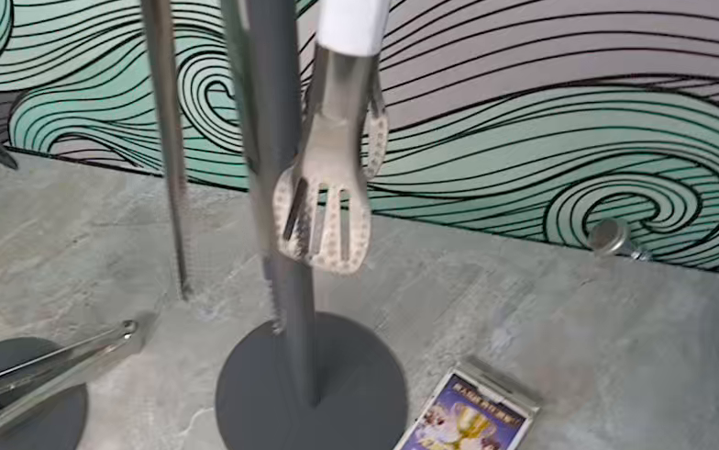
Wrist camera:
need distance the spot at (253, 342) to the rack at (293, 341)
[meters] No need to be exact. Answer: 0.11 meters
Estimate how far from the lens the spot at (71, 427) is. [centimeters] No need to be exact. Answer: 43 centimeters
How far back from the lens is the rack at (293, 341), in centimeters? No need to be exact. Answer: 39 centimeters
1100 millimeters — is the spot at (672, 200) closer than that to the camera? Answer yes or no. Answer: Yes
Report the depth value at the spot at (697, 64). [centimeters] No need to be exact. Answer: 46 centimeters
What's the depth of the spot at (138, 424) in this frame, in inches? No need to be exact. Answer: 17 inches
